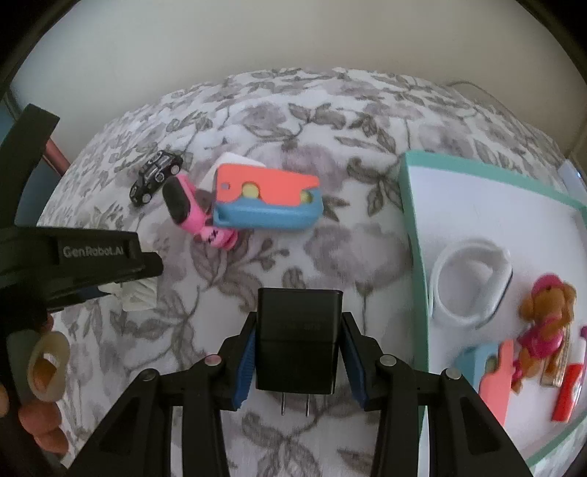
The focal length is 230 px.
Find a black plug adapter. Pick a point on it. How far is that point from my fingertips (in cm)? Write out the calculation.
Where the fingertips would meet: at (299, 321), depth ≈ 12.9 cm
Black plug adapter: at (298, 323), depth ≈ 9.8 cm
Forward = object depth − fingertip depth = 9.8 − 12.9 = -3.1 cm
Right of the fingertips ≈ -0.1 cm
Down from the fingertips ≈ -0.8 cm
Straight-line distance = √(forward² + right² + down²) = √((-3.1)² + (-0.1)² + (-0.8)²) = 3.2 cm
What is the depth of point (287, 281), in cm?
14.0
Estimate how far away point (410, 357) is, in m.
0.109
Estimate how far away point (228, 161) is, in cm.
14.9
